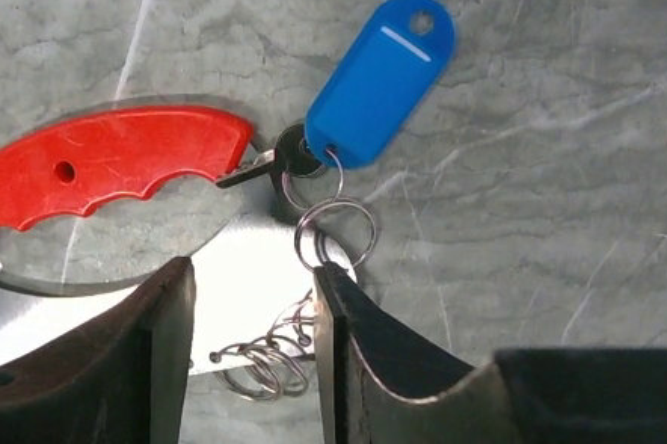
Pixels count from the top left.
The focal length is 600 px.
Input: open gripper how much for the blue key in cm? Just the number.
Output: 2.1
Input: Along whichever side is longest, how long is the blue key in cm? Just the number.
Output: 4.9
Input: From the camera, how far is the blue key in cm? Just the number.
Output: 14.7
